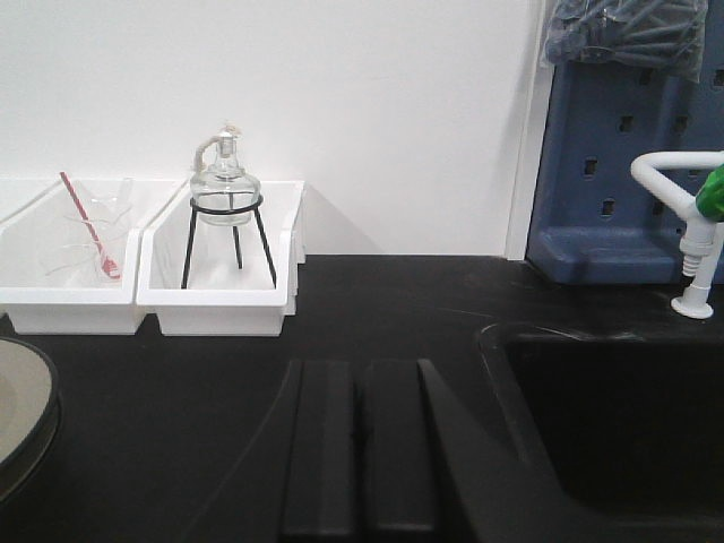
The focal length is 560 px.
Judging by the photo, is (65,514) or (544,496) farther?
(65,514)

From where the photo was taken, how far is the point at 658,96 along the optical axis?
2.289 feet

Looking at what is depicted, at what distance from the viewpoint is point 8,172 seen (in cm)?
75.4

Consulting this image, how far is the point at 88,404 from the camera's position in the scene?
0.521m

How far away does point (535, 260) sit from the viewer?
2.519 ft

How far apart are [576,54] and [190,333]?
0.518m

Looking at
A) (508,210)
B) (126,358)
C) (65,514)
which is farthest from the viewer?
(508,210)

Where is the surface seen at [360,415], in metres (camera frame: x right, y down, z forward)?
(-0.001, 0.028, 0.096)

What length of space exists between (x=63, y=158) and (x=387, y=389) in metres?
0.774

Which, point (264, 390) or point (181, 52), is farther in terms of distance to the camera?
point (181, 52)

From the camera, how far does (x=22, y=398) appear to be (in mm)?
427

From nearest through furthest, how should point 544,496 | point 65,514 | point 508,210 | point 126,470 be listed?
1. point 544,496
2. point 65,514
3. point 126,470
4. point 508,210

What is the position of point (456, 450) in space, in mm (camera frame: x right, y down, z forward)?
(14, 29, 83)

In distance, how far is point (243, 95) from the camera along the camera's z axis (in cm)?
71.6

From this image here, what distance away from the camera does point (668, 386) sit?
0.653m

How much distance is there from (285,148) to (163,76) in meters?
0.173

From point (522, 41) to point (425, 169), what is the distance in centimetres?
19.5

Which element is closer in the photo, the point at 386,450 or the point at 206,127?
the point at 386,450

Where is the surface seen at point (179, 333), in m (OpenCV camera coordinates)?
(-0.202, 0.086, 0.617)

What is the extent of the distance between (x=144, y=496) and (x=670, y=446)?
601 mm

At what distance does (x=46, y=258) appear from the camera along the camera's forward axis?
65.2cm

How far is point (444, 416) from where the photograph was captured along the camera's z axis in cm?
9.3

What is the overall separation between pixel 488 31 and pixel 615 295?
365mm
